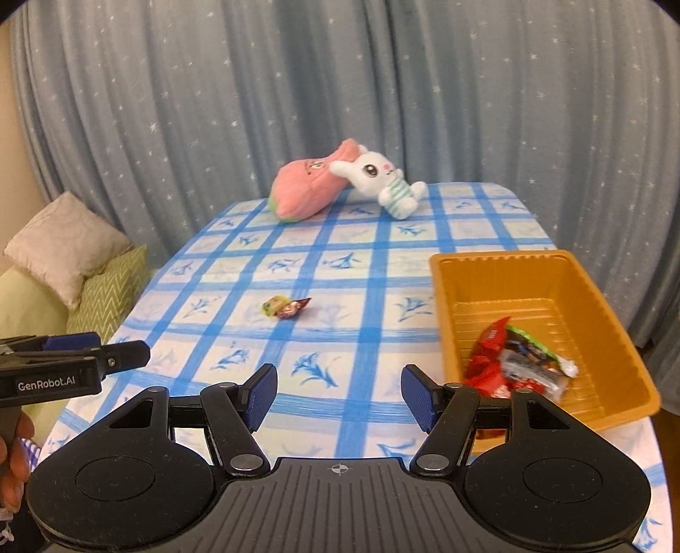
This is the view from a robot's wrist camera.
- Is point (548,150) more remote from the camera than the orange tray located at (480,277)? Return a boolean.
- True
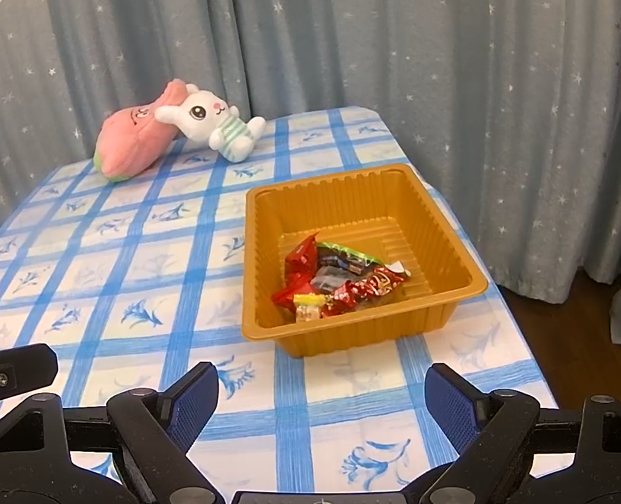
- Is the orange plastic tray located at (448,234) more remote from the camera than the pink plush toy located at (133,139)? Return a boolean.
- False
